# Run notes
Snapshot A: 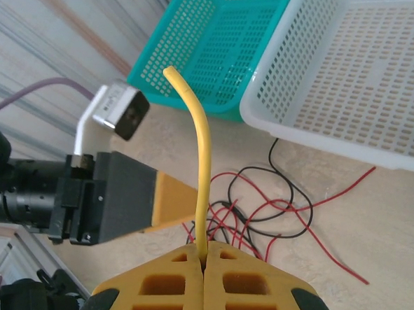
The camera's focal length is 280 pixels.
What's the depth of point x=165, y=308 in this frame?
That's 5.9 cm.
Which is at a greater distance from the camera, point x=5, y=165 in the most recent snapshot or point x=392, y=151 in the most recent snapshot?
I think point x=392, y=151 in the most recent snapshot.
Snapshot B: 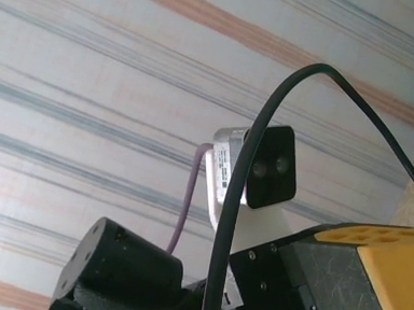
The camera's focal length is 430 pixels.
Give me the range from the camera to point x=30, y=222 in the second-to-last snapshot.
21.6 cm or so.
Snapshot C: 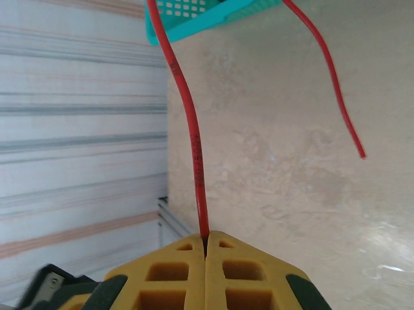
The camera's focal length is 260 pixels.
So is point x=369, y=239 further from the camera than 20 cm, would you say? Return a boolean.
True
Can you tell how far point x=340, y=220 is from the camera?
That's 27.2 cm.
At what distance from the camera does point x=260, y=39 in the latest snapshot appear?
That's 33.9 cm.
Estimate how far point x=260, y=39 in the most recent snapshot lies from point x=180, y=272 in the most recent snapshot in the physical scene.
33.5 cm or so.
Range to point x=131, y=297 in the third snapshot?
Its depth is about 5.6 cm.
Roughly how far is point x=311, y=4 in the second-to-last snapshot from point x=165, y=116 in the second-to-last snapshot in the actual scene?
They're about 29.8 cm apart.
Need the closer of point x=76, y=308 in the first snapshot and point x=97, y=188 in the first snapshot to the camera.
The closer one is point x=97, y=188 in the first snapshot.
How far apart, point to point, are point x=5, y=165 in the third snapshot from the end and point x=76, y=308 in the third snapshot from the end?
That's roughly 39.0 cm.
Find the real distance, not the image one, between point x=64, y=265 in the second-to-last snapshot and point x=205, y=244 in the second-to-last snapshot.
It comes to 23.0 cm.
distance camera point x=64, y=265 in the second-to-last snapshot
The camera is 66.3 cm from point x=64, y=265 in the second-to-last snapshot.
